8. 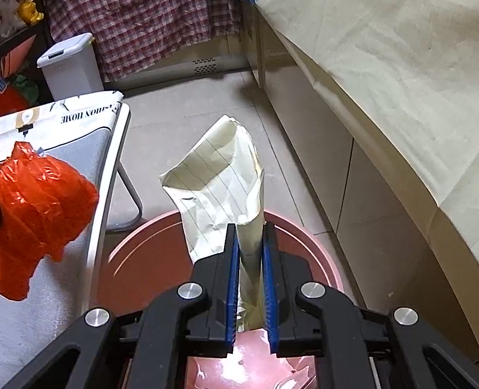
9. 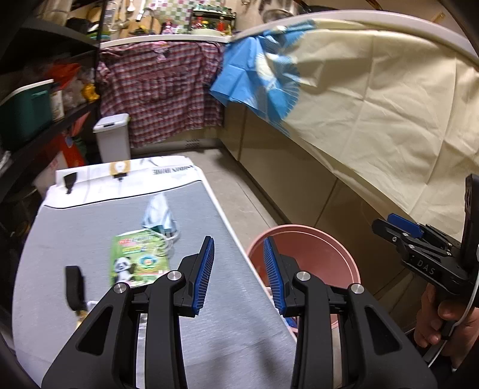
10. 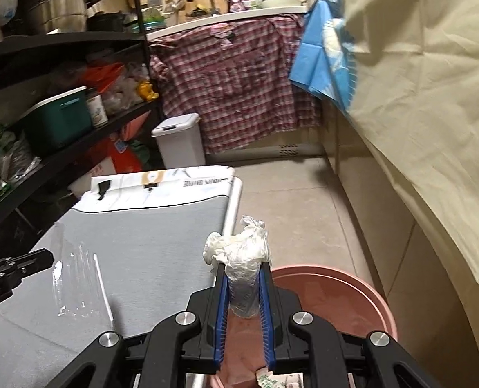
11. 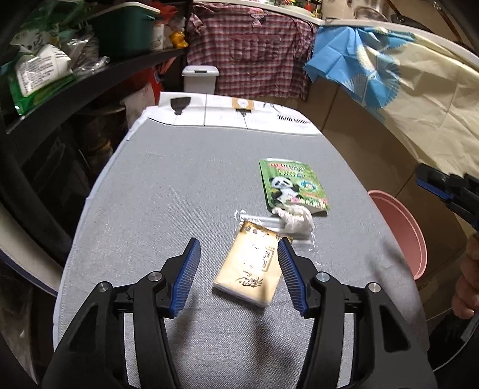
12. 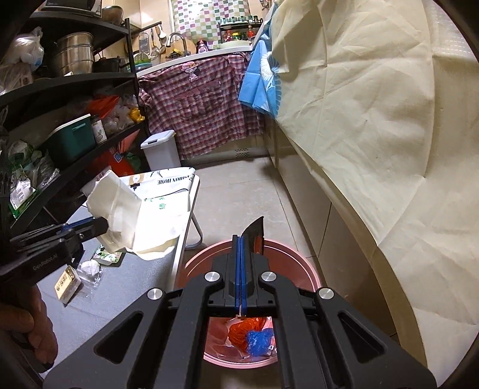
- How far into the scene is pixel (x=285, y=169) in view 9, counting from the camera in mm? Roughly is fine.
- 662 millimetres.
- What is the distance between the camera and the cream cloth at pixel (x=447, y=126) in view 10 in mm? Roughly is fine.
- 172 millimetres.
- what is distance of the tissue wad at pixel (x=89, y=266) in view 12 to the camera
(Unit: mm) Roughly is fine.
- 253 millimetres.
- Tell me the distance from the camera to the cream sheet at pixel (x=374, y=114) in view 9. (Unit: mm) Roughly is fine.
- 275 millimetres.
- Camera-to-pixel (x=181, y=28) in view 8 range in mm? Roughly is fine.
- 1053 millimetres.
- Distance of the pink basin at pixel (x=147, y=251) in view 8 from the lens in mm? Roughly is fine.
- 343 millimetres.
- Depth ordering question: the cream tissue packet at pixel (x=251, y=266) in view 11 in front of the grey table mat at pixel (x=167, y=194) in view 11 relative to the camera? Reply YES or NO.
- YES.
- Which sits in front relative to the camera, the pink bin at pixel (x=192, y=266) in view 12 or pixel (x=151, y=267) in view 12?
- Pixel (x=151, y=267) in view 12.
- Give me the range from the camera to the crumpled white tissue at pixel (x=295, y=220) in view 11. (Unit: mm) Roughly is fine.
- 210 millimetres.
